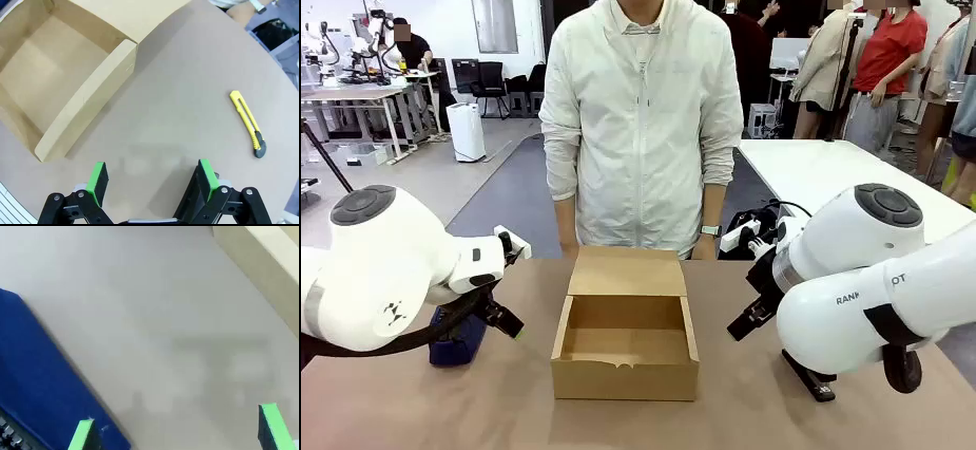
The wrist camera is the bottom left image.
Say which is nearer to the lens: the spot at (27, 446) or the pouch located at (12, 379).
the spot at (27, 446)
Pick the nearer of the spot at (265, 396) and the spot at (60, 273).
the spot at (265, 396)
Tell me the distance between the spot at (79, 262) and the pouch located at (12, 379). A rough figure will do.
5 inches
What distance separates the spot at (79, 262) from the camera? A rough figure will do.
11 inches
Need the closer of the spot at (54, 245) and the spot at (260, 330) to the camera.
the spot at (260, 330)
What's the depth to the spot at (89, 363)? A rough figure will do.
11 inches
